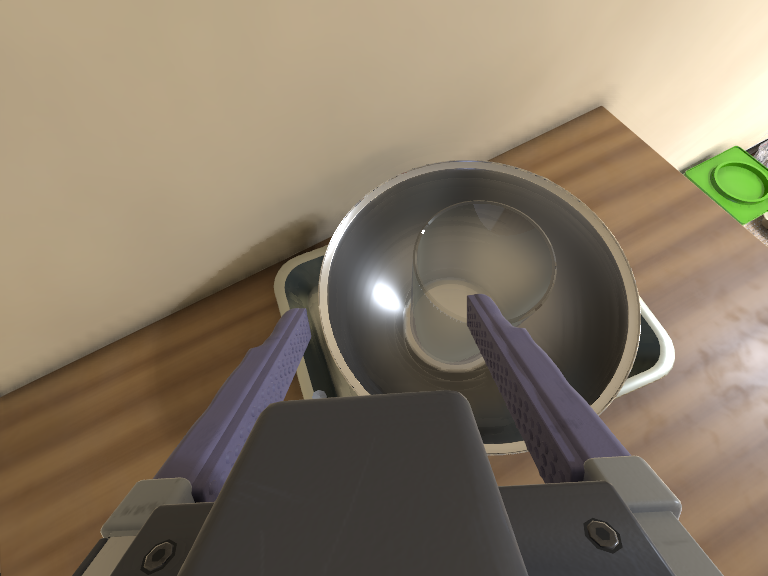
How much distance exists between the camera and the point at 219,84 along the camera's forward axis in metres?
0.232

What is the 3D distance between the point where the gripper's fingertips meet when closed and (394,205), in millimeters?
200

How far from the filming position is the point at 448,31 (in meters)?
0.283

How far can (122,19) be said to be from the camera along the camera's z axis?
0.182 metres

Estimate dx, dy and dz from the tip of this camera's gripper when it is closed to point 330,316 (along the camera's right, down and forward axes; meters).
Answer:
(-0.047, 0.010, 0.109)

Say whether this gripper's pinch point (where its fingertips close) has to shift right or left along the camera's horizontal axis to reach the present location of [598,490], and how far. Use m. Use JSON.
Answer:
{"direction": "right", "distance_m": 0.034}

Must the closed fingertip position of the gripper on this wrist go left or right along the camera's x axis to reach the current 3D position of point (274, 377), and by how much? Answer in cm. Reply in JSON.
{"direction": "left", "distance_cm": 4.1}

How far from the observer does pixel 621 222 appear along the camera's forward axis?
16.93 inches

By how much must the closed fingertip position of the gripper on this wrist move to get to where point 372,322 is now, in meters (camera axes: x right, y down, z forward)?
(-0.014, 0.023, 0.190)

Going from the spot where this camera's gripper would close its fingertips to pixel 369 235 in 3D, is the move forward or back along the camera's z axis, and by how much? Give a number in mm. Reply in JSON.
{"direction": "forward", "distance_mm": 175}

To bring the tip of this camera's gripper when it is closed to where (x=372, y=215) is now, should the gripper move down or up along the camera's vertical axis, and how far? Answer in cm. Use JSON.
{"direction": "up", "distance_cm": 8.7}

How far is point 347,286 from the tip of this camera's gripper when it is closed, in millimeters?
167

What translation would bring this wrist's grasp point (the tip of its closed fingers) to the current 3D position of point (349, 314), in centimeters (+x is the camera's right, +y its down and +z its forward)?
(-3.6, 1.2, 15.9)

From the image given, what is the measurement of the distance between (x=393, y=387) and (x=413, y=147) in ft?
0.885

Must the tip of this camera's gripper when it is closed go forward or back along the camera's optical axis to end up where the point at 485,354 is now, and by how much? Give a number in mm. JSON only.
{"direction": "back", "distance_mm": 33}

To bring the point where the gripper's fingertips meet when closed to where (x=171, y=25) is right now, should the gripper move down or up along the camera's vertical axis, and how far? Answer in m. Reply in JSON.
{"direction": "up", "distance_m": 0.169}

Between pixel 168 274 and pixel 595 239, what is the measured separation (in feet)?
1.420

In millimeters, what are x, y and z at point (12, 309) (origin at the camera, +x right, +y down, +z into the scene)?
(-342, 20, 302)

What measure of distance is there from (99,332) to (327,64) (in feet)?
1.282

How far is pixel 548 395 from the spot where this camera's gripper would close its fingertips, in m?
0.091
